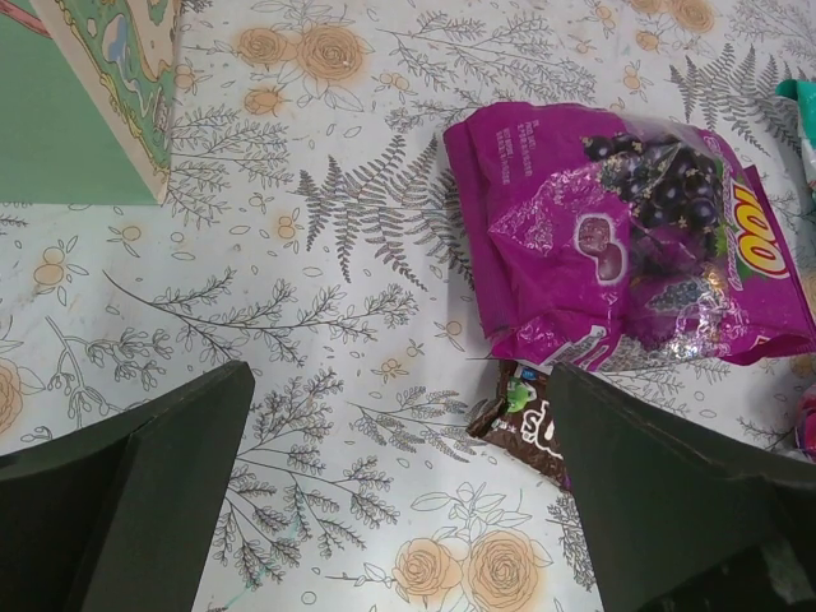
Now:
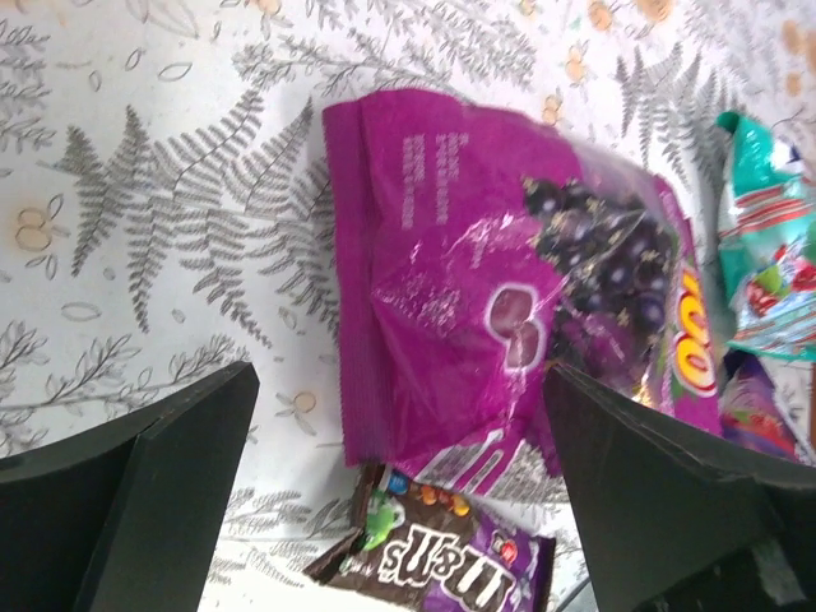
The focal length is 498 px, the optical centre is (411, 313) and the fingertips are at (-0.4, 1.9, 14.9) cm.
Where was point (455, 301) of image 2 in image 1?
[549, 229]
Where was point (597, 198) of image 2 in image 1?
[640, 141]
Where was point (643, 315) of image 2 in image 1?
[696, 215]
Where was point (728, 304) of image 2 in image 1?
out of view
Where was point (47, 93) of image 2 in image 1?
[289, 155]
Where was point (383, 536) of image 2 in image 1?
[521, 405]
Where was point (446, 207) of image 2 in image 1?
[530, 165]
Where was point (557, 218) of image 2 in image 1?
[612, 159]
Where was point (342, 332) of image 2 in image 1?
[474, 270]
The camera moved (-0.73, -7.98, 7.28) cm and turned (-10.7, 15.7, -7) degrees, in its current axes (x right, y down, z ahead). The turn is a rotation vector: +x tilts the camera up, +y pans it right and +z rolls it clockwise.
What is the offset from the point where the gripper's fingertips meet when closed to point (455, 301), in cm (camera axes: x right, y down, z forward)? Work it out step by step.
Same point in image 1: (549, 229)
Lens distortion: small
With the camera's turn undone = (549, 229) rotated by (10.7, -15.7, 7) degrees = (427, 144)
Disparity in y = 144 - 301 = -157 px
Pixels from centre = 144 - 313 = -169 px
Depth = (focal length * move down - pixels from centre * move ahead) / disparity = (498 * (-7.98) - (-169) * 7.28) / (-157) = (-3974.04 - (-1230.32)) / (-157) = -2743.72 / (-157) = 17.5 cm
Right of the camera = (x - centre x) * depth / focal length = (455 - 411) * 17.5 / 498 = 1.5 cm
Down from the camera = (y - centre y) * depth / focal length = (301 - 313) * 17.5 / 498 = -0.4 cm
From the fingertips = (right, down, depth) - fingertips = (1.5, -0.4, 17.5) - (-0.4, 1.9, 14.9) = (1.9, -2.3, 2.6) cm
Between the fingers? no
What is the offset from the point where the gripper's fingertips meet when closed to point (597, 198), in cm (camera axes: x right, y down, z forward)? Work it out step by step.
Same point in image 1: (640, 141)
Lens distortion: small
With the camera's turn undone = (640, 141) rotated by (10.7, -15.7, 7) degrees = (525, 72)
Disparity in y = 72 - 198 = -126 px
Pixels from centre = 72 - 313 = -241 px
Depth = (focal length * move down - pixels from centre * move ahead) / disparity = (498 * (-7.98) - (-241) * 7.28) / (-126) = (-3974.04 - (-1754.48)) / (-126) = -2219.56 / (-126) = 17.6 cm
Right of the camera = (x - centre x) * depth / focal length = (597 - 411) * 17.6 / 498 = 6.6 cm
Down from the camera = (y - centre y) * depth / focal length = (198 - 313) * 17.6 / 498 = -4.1 cm
From the fingertips = (right, down, depth) - fingertips = (6.6, -4.1, 17.6) - (-0.4, 1.9, 14.9) = (7.0, -6.0, 2.7) cm
Between the fingers? no
